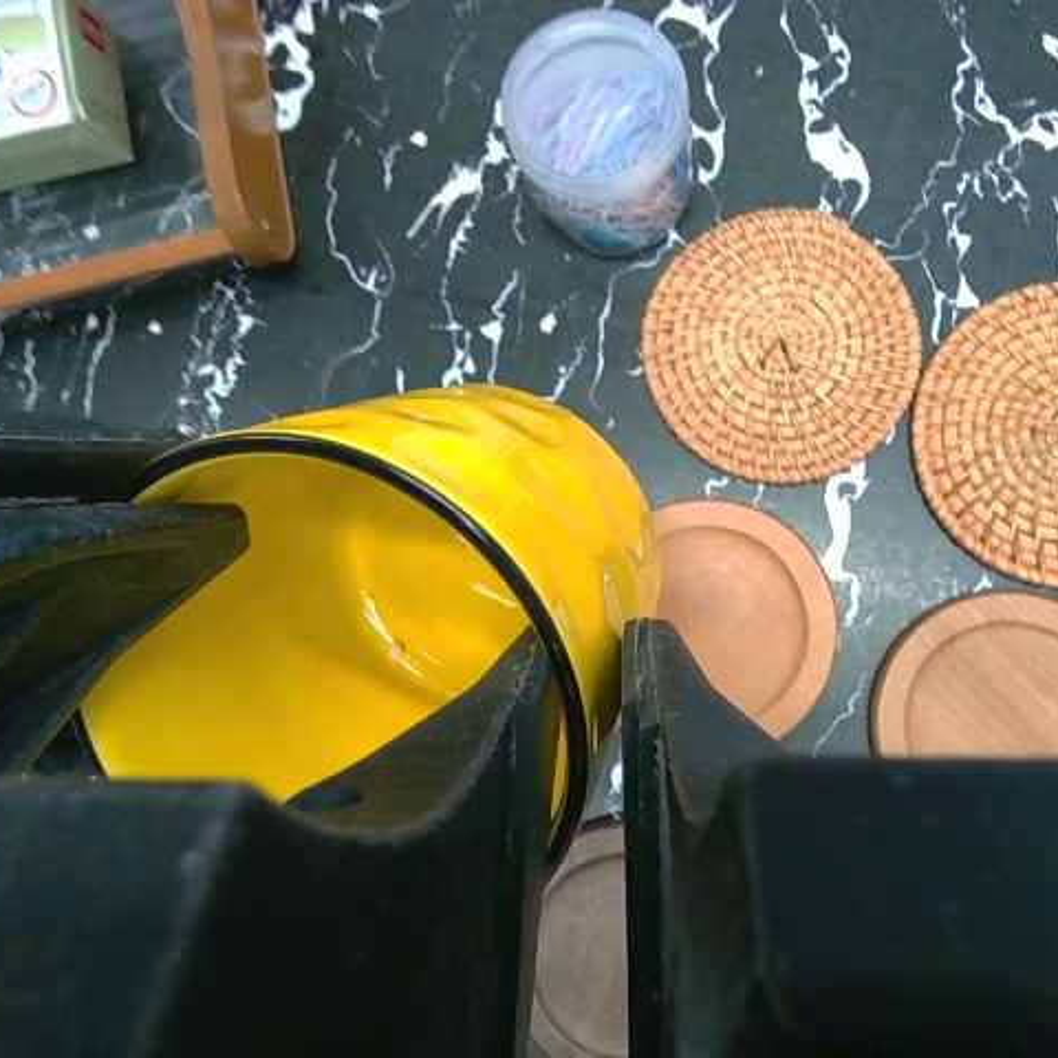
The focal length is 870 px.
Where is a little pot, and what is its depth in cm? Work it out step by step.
Pixel: (596, 128)
Endpoints: (506, 139), (691, 125)
Size in the image = √((691 − 506)² + (139 − 125)²) = 186 px
Actual size ≈ 5.9 cm
Depth = focal length × actual size ÷ size in the image = 870 × 5.9 ÷ 186 = 27.6 cm
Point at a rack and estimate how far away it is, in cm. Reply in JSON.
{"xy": [243, 133], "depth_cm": 30.5}
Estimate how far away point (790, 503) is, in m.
0.306
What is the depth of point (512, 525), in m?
0.125
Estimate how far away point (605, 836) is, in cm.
29.6
